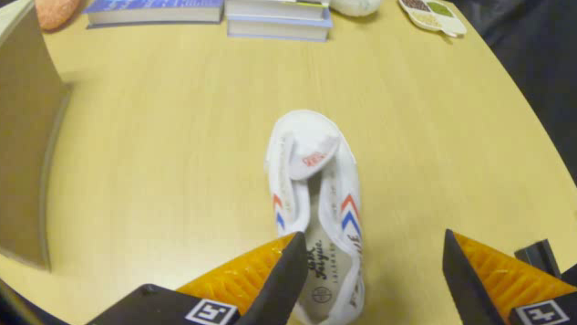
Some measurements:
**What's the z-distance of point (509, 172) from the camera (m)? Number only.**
0.356

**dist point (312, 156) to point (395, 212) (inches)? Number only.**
5.3

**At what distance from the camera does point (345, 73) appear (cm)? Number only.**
41.9

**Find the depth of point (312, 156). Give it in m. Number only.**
0.250

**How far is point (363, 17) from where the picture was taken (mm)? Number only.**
511

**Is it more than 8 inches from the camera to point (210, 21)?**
Yes.

